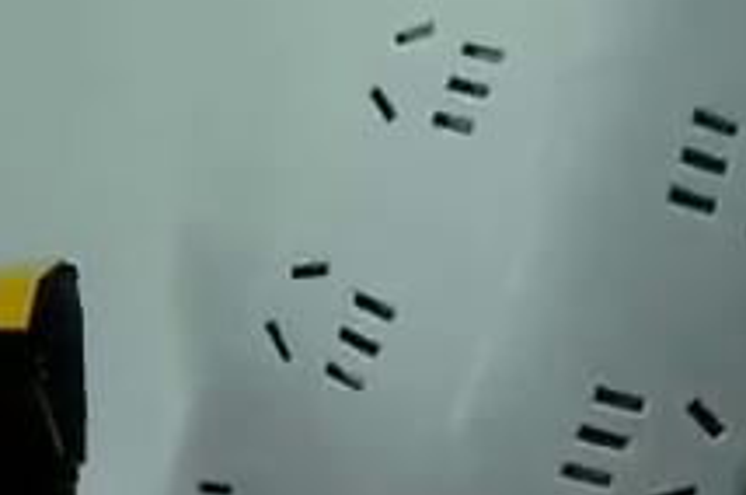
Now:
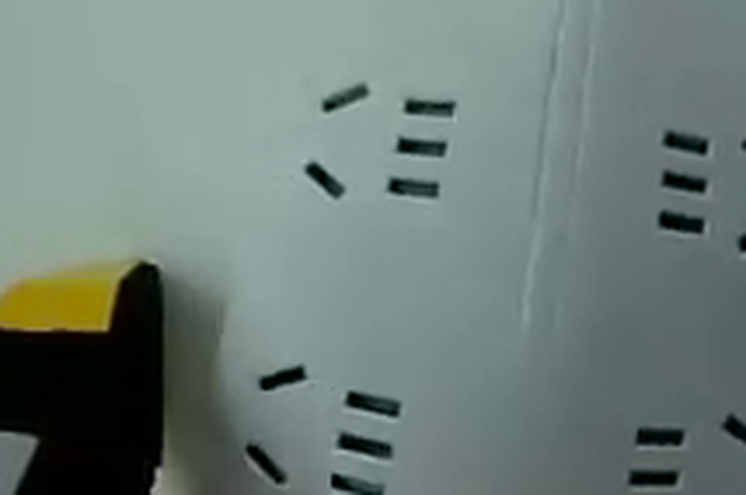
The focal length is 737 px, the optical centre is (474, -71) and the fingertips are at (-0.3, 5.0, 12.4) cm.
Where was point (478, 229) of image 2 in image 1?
[497, 171]
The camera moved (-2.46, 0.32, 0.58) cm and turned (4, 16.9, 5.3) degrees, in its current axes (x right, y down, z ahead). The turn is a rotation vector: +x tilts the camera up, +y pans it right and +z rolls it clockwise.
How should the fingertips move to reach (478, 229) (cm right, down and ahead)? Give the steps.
In image 1: (497, 171)
Lens distortion: large, but it has little effect on this depth
Without the rotation = (497, 171) rotated by (-4, -16.9, -5.3) degrees = (299, 245)
Shift in x = 299 - 478 = -179 px
Pixels from centre = 299 - 474 = -175 px
Depth = (focal length * move right - pixels from centre * move ahead) / shift = (737 * (-2.46) - (-175) * 0.58) / (-179) = (-1813.02 - (-101.5)) / (-179) = -1711.52 / (-179) = 9.6 cm
Right of the camera ≈ 0.0 cm
Down from the camera ≈ 4.1 cm
From the fingertips = (right, down, depth) - fingertips = (0.0, 4.1, 9.6) - (-0.3, 5.0, 12.4) = (0.3, -0.9, -2.8) cm
Between the fingers? maybe
